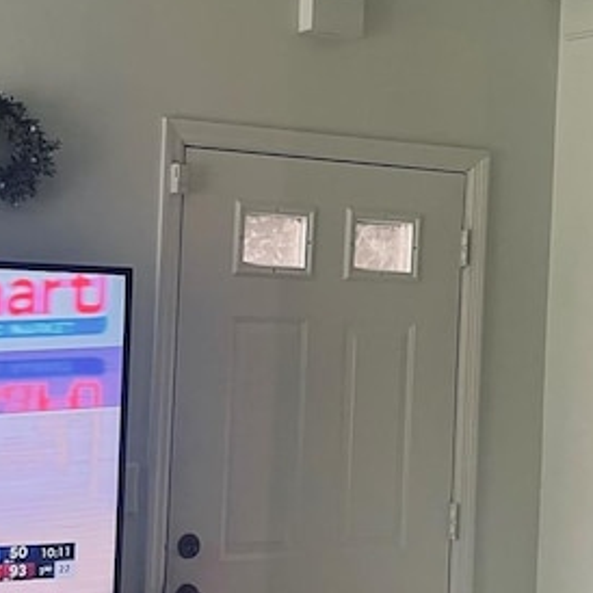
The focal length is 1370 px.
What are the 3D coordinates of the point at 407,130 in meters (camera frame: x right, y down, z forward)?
(0.31, -0.46, 3.85)

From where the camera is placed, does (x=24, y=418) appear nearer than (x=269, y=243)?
Yes

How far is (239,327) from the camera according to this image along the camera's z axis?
358cm

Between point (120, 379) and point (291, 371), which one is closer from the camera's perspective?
point (120, 379)

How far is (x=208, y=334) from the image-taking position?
11.6ft

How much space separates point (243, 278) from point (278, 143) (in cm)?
37

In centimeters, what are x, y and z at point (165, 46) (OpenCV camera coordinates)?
(-33, -63, 346)

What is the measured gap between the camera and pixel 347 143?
3.73m

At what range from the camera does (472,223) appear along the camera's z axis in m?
3.96

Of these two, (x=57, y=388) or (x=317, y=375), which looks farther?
(x=317, y=375)

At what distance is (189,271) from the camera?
3.50m

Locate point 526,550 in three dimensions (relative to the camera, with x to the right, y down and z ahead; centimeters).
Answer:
(68, 75, 410)

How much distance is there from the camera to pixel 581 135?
4.04 m

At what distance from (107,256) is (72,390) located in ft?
1.52

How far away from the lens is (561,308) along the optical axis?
4079 millimetres

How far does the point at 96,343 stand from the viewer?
306 cm

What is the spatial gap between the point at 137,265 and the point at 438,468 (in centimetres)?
110

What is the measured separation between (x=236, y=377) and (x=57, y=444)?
70cm

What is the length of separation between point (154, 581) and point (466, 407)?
105cm

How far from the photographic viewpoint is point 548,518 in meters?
4.09

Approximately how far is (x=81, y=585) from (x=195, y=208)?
101 centimetres
